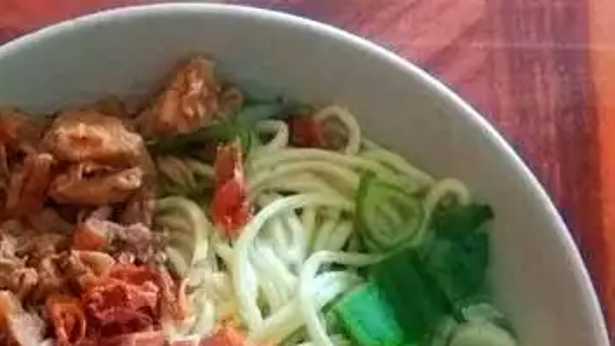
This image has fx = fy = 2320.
Operator: What width must the gripper clear to close on the green leafy vegetable at (421, 282)? In centimeters, please. Tell me briefly.
Robot: Around 1.9 centimeters across.
